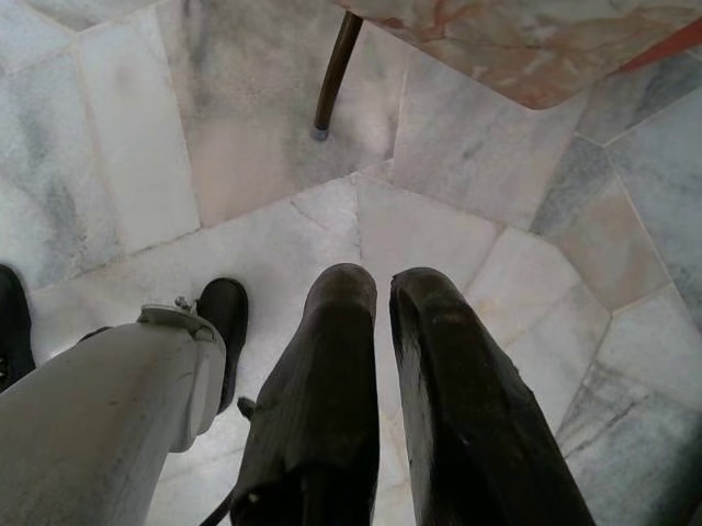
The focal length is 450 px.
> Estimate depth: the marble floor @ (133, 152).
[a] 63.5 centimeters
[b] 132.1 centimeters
a
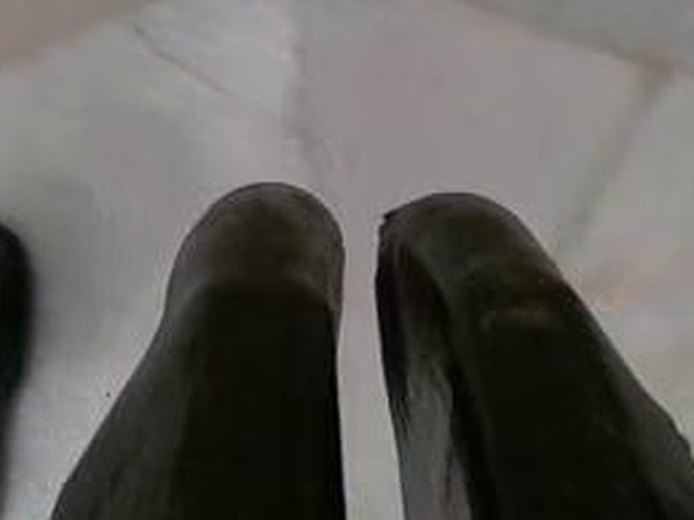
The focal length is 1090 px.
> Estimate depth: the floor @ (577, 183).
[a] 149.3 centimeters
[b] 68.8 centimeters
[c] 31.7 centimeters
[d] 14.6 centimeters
b
